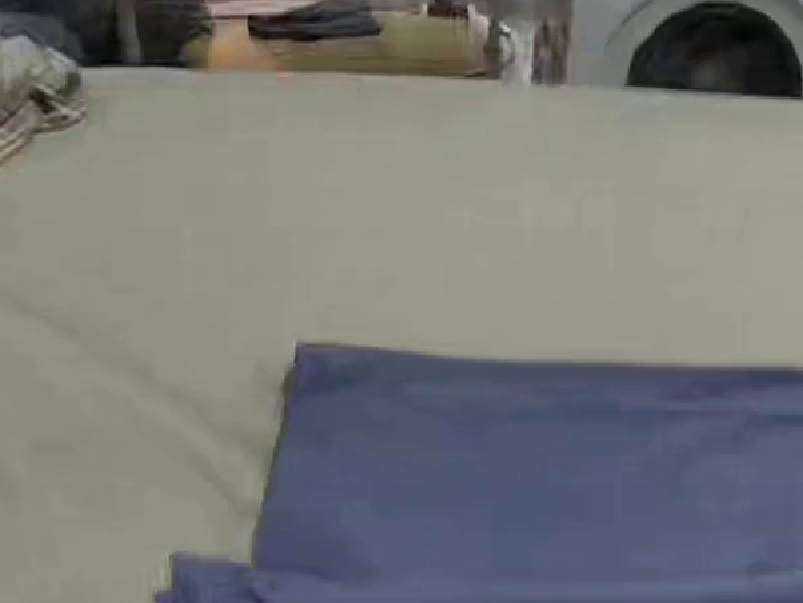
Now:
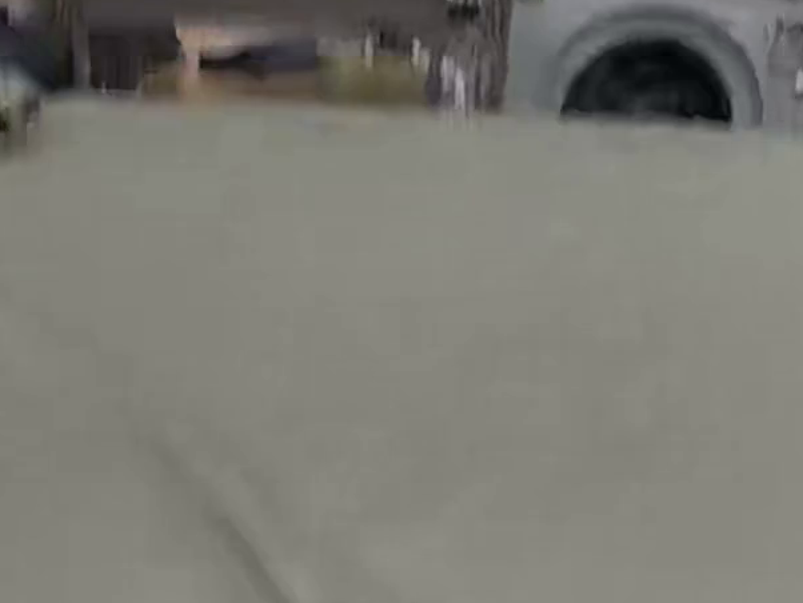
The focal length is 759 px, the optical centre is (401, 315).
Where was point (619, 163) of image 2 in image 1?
[693, 140]
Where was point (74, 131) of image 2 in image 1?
[115, 110]
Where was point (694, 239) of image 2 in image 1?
[778, 228]
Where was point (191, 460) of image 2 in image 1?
[240, 492]
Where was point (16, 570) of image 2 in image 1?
out of view
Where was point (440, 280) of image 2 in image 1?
[511, 276]
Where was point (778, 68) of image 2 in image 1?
out of view
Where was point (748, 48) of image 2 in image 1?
out of view
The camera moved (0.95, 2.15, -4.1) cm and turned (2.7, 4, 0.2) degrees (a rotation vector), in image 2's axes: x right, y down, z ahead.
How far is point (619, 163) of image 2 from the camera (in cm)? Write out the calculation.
In image 1: (693, 140)
Lens distortion: too large to triangulate
Depth by eye ≈ 81.1 cm
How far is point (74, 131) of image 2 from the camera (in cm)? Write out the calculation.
In image 1: (115, 110)
Lens distortion: too large to triangulate
Depth by eye ≈ 81.8 cm
